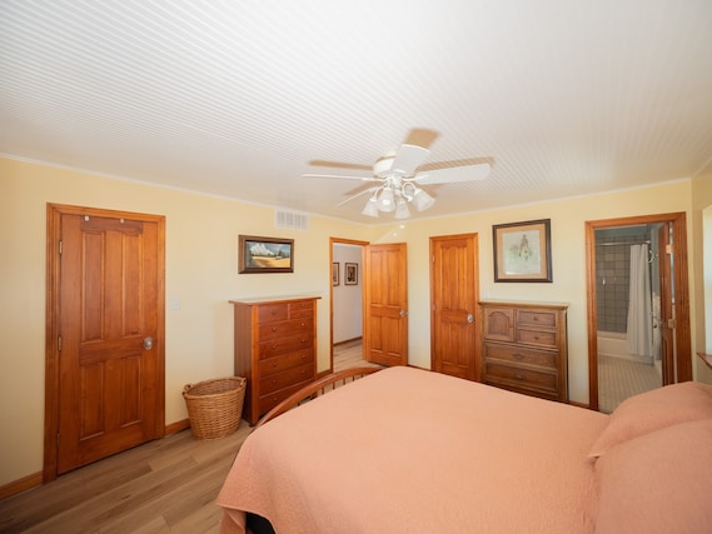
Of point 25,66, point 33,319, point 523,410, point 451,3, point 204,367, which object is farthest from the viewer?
point 204,367

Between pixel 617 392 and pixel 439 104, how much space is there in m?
4.17

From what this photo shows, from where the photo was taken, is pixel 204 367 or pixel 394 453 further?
pixel 204 367

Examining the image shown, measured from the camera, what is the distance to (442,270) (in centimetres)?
400

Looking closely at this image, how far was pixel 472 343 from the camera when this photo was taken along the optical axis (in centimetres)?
365

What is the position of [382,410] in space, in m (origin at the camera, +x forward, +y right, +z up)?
(1.68, 0.17, -0.87)

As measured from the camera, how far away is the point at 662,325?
9.01 ft

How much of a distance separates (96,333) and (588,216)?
4.83 meters

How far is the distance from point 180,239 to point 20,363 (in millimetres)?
1379

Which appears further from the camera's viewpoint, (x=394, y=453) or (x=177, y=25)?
(x=394, y=453)

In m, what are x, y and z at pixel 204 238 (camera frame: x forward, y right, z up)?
(3.01, -1.57, 0.30)

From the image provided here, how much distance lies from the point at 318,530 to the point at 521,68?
77.2 inches

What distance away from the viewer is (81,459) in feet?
7.56

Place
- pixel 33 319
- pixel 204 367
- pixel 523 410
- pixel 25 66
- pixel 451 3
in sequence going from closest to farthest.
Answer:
pixel 451 3, pixel 25 66, pixel 523 410, pixel 33 319, pixel 204 367

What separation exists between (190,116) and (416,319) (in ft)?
12.1

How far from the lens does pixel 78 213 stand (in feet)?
7.56

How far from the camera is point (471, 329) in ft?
12.1

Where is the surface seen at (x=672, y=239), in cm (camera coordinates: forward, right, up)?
(255, 306, 26)

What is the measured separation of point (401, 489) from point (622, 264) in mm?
5980

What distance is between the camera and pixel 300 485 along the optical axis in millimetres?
1148

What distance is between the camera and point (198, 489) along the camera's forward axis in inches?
80.7

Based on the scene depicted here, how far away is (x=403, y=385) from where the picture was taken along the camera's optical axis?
2.04 metres

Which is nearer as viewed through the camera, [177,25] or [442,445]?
[177,25]
